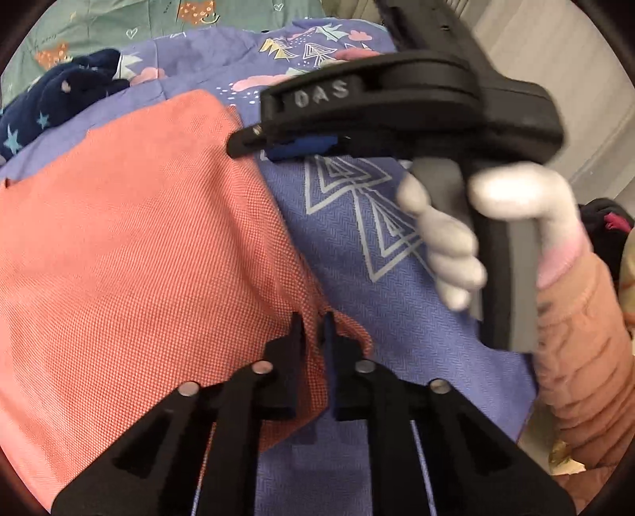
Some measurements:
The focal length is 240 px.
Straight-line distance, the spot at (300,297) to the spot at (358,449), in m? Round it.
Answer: 0.09 m
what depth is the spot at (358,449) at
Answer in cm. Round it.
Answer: 9 cm
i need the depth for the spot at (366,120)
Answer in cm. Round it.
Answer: 7 cm
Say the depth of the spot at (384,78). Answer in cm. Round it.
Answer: 6 cm
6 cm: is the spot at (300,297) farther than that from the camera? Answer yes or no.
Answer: yes
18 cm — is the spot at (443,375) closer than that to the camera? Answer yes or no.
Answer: yes
